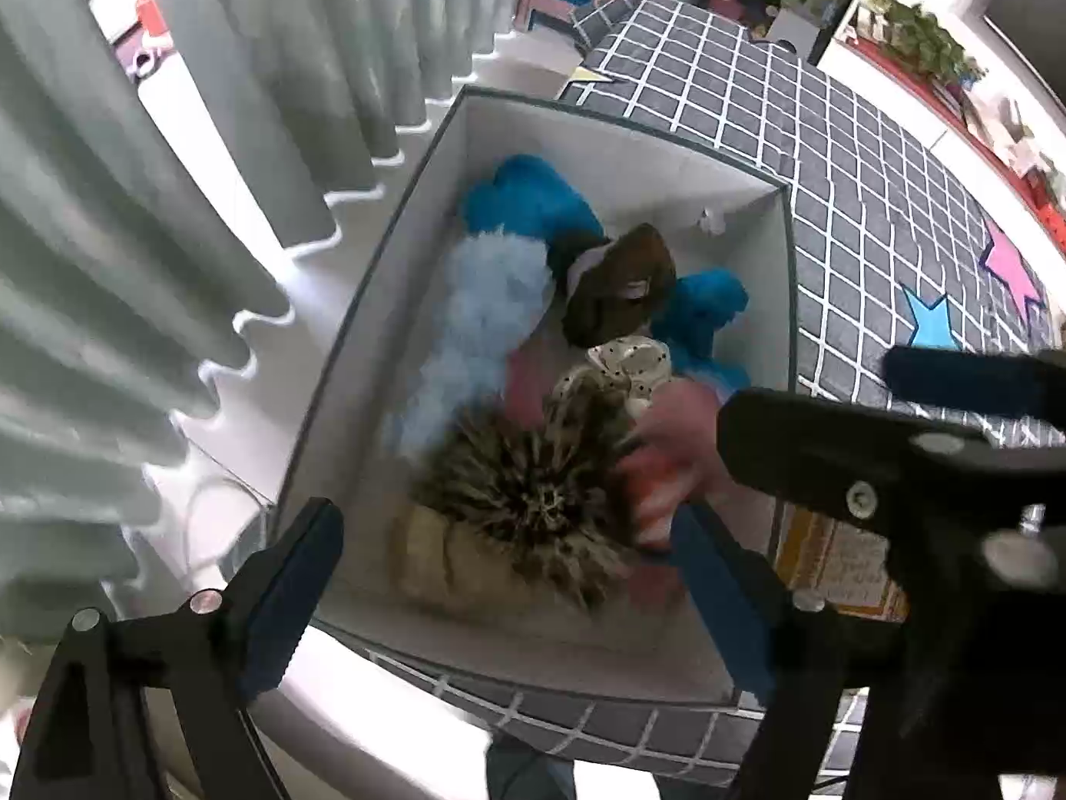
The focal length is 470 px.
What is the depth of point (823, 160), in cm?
36.3
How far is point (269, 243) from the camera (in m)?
0.914
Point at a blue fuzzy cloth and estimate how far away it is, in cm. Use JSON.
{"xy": [528, 201], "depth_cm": 26.3}
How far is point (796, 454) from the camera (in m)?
0.069
